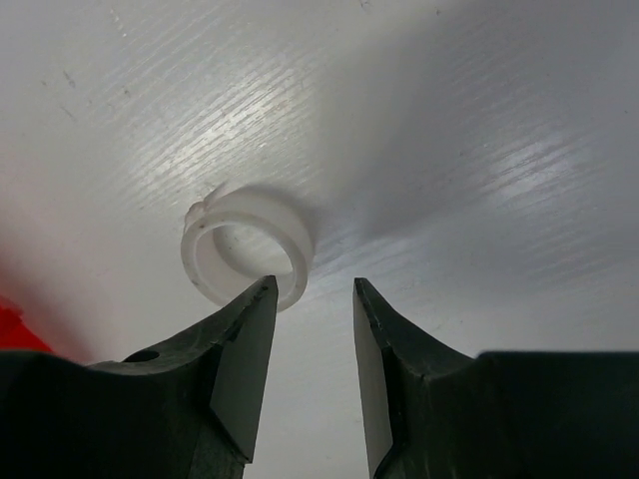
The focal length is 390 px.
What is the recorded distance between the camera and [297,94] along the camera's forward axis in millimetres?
142

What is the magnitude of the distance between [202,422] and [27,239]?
0.174m

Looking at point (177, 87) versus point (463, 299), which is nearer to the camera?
point (177, 87)

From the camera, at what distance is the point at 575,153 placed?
14.0cm

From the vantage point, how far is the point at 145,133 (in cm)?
15.6

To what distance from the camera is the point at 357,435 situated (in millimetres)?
224

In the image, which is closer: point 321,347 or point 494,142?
point 494,142

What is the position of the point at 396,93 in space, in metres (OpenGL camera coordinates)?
(0.024, 0.051, -0.138)

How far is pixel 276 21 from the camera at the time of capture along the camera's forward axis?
13.2 cm

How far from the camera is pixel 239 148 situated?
15.4 centimetres

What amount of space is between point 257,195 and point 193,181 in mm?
28

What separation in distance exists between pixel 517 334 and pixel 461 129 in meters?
0.100

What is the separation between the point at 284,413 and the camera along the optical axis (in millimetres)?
223

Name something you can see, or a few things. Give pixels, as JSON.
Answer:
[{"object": "small white ring", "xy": [248, 250]}]

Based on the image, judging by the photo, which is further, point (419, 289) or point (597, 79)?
point (419, 289)

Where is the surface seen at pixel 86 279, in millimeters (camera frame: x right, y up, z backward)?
(-121, -22, -194)

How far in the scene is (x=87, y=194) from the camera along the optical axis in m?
0.172

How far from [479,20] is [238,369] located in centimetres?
12.7
